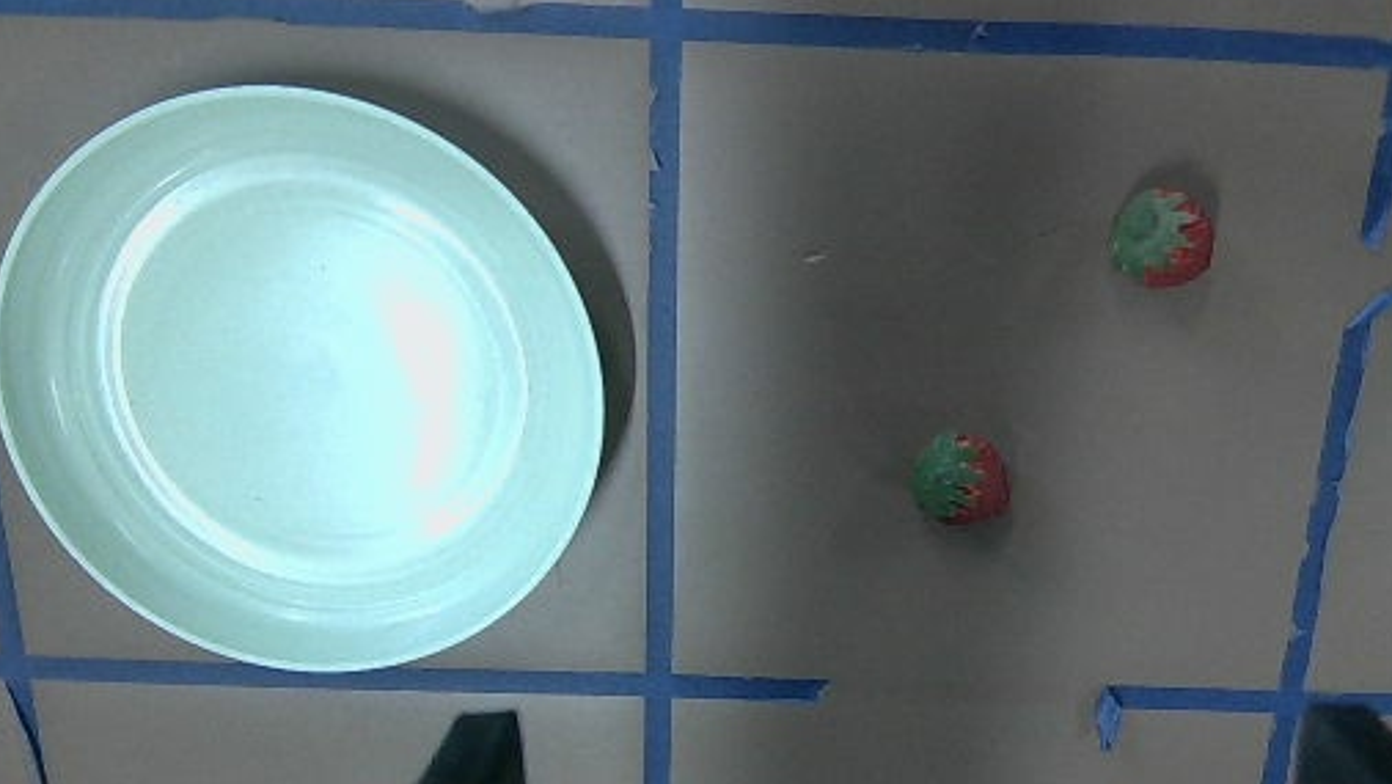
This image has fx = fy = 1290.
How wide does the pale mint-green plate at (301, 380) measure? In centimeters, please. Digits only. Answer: 19.7
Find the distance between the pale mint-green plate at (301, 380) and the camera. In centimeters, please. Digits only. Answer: 43.6
